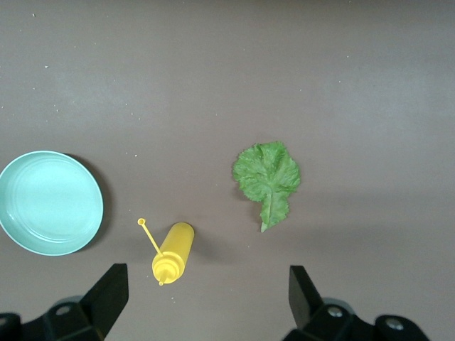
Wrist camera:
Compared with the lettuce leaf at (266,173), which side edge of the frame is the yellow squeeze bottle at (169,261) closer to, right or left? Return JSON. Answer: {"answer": "left"}
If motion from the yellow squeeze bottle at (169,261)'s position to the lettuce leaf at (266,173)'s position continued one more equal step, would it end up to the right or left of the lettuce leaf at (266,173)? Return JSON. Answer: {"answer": "right"}
